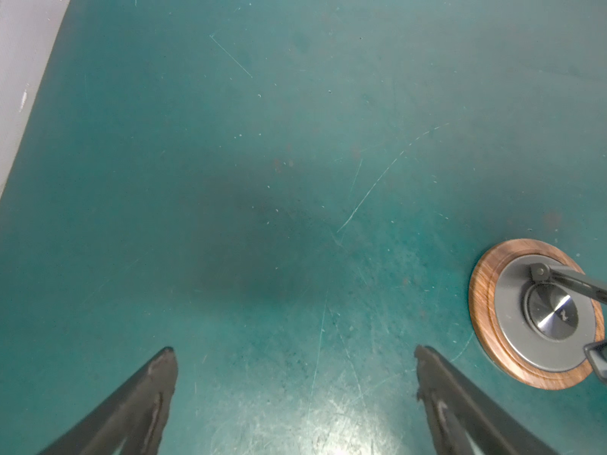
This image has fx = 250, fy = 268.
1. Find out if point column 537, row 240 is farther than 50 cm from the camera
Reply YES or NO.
NO.
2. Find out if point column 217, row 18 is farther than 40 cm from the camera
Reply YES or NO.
NO.
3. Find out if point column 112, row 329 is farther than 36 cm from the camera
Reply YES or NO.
NO.
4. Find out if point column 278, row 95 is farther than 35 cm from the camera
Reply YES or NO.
NO.
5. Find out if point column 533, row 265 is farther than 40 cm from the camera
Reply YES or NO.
NO.
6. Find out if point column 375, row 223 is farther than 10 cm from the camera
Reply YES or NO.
YES.
